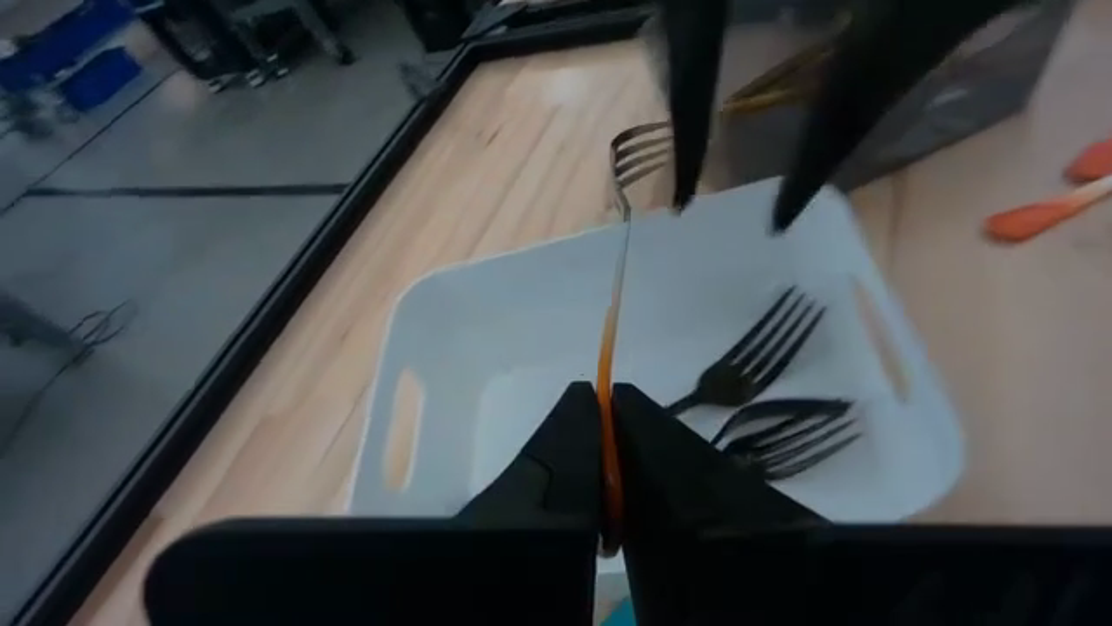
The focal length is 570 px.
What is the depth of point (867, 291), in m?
0.194
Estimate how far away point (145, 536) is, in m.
0.333
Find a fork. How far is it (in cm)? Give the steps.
Location: (754, 362)
Edges: (732, 346), (769, 384)
Span in the image = √((769 − 732)² + (384 − 346)²) = 53 px
Real span ≈ 2.5 cm
Depth = focal length × real span ÷ span in the image = 570 × 2.5 ÷ 53 = 26.9 cm
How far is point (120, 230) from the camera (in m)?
2.835
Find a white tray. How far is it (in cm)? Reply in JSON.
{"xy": [496, 324], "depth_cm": 29.0}
